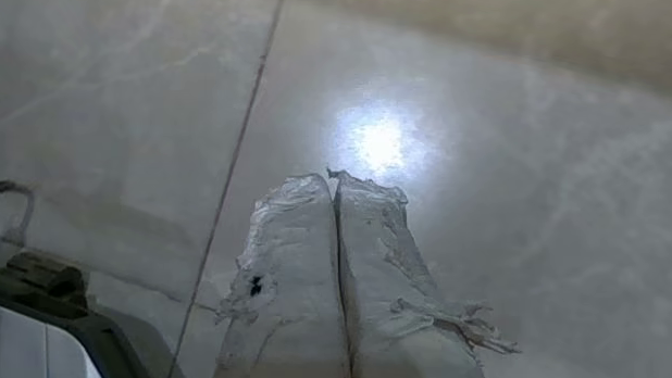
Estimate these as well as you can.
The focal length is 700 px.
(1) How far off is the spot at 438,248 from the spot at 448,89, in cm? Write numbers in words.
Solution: Fifteen centimetres.
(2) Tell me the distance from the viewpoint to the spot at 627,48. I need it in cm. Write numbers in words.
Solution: Sixty-nine centimetres.
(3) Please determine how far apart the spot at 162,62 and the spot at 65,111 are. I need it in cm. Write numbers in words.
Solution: Eleven centimetres.
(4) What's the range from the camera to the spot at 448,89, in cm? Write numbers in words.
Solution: Seventy centimetres.
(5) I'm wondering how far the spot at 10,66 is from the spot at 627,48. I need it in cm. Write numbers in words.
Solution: Sixty-one centimetres.
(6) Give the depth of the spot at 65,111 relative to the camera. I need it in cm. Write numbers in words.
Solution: Seventy-one centimetres.
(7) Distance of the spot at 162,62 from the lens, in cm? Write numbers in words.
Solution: Seventy-one centimetres.
